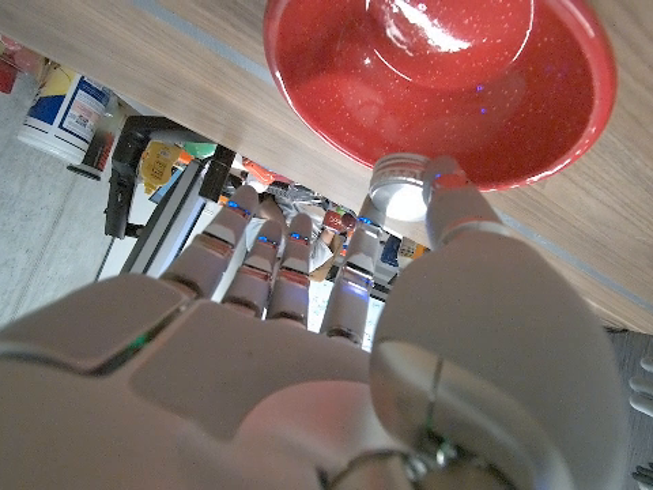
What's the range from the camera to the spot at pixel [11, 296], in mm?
~1164mm
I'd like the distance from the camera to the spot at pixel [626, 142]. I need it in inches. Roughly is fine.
~7in
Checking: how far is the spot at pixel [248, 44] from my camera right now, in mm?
~246mm
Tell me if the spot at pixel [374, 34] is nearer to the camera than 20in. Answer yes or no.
Yes
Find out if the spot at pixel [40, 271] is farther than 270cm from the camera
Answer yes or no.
No
